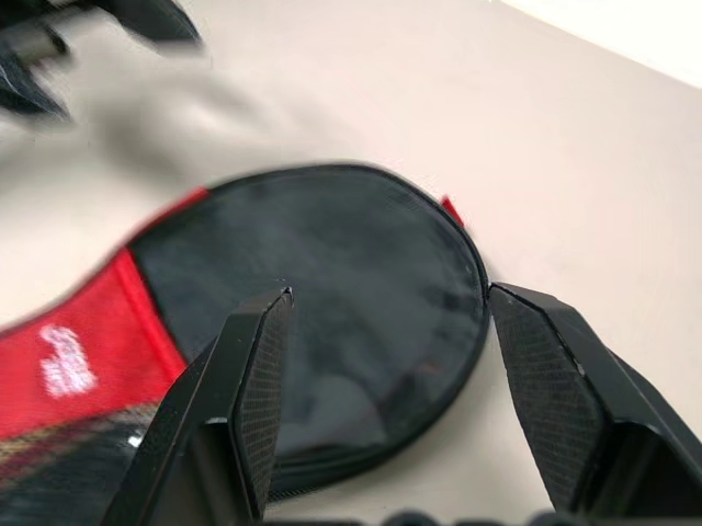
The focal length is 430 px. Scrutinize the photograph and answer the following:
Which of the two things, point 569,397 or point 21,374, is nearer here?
point 569,397

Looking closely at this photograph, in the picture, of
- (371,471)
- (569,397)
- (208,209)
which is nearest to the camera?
(569,397)

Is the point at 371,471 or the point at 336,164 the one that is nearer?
the point at 371,471

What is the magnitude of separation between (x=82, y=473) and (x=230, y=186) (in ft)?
0.545

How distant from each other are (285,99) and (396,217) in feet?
0.551

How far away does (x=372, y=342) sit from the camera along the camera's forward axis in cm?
21.4

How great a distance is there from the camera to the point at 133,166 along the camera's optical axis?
295 millimetres

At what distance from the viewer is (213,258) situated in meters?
0.233

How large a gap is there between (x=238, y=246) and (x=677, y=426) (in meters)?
0.211

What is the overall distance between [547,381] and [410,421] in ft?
0.396

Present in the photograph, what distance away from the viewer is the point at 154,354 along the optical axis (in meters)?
0.198

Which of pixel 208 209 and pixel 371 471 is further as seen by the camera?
pixel 208 209

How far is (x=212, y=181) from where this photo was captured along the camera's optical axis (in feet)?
0.958

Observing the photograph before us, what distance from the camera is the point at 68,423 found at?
0.182 metres

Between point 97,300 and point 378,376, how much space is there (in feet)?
0.470

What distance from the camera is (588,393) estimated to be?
2.51 inches

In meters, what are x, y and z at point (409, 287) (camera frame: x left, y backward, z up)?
(-0.035, -0.233, -0.013)

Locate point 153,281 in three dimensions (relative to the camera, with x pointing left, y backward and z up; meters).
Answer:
(0.099, -0.222, -0.009)

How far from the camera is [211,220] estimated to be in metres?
0.248

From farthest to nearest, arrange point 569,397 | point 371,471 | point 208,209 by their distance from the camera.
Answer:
point 208,209
point 371,471
point 569,397

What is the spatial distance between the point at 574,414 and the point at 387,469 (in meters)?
0.136

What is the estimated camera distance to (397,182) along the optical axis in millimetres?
272

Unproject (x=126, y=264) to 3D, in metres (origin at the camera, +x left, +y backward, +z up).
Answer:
(0.113, -0.223, 0.000)
